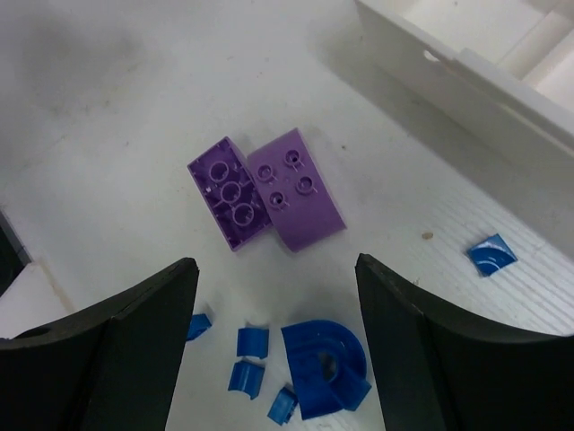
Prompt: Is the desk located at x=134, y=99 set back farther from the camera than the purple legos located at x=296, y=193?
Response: Yes.

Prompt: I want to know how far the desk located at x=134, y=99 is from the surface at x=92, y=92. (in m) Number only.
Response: 0.046

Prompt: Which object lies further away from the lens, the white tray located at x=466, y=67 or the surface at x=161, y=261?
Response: surface at x=161, y=261

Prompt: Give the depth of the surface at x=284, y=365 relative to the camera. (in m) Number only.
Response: 0.200

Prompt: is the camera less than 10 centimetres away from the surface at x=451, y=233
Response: No.

